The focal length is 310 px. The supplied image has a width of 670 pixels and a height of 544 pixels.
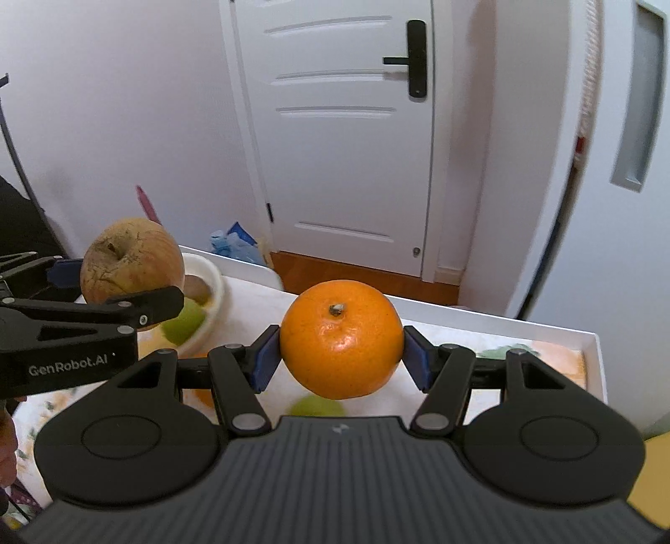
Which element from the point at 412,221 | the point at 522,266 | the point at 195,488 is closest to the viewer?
the point at 195,488

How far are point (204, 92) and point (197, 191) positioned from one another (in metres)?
0.404

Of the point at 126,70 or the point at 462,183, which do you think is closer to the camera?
the point at 126,70

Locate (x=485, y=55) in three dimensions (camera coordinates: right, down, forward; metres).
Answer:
(0.468, -0.646, 0.764)

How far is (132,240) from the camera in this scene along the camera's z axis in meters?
0.154

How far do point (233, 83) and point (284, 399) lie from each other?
4.228 ft

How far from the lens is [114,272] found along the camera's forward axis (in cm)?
13.8

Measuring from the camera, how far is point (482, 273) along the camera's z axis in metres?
0.719

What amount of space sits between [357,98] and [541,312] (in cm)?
96.4

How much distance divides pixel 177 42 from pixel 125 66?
246 millimetres

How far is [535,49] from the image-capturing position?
0.271 m

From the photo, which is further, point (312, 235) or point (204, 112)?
point (312, 235)

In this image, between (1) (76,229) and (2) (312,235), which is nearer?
(1) (76,229)

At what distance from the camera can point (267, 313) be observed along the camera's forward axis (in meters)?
0.362

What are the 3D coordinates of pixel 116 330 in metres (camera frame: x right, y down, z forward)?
(-0.083, 0.027, 0.092)

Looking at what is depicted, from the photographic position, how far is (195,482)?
0.038 m

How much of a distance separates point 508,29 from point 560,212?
0.435m

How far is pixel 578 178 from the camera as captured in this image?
238mm

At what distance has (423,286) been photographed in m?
1.418

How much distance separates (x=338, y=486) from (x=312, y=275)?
1497 mm

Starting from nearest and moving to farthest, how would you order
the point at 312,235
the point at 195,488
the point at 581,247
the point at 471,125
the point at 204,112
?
the point at 195,488, the point at 581,247, the point at 471,125, the point at 204,112, the point at 312,235

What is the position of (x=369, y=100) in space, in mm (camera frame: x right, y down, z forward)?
(108, -562, 1021)

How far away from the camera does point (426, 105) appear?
37.59 inches
